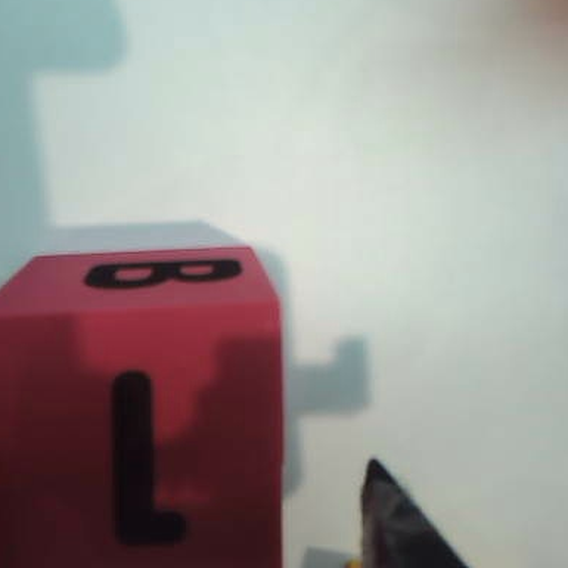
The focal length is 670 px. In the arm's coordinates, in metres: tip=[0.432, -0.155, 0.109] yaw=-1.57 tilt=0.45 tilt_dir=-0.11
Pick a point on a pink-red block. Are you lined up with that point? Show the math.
Pink-red block: pixel (130, 412)
Where the gripper would land: (172, 439)
Error right in the picture ~ -0.007 m
Error up in the picture ~ 0.004 m
Picture right, in the arm's axes = (cos(yaw), sin(yaw)) = (cos(-1.57), sin(-1.57)) = (0.001, -1.000)
Picture up, in the arm's axes = (-sin(yaw), cos(yaw)) = (1.000, 0.001)
Move = error right * picture right + error up * picture up = -0.007 * (0.001, -1.000) + 0.004 * (1.000, 0.001) = (0.004, 0.007) m
Goal = tip + move = (0.432, -0.155) + (0.004, 0.007) = (0.436, -0.148) m
Distance to move = sqrt(0.004**2 + 0.007**2) = 0.008 m
Lined up (within 0.02 m)? 0.008 < 0.02, so yes
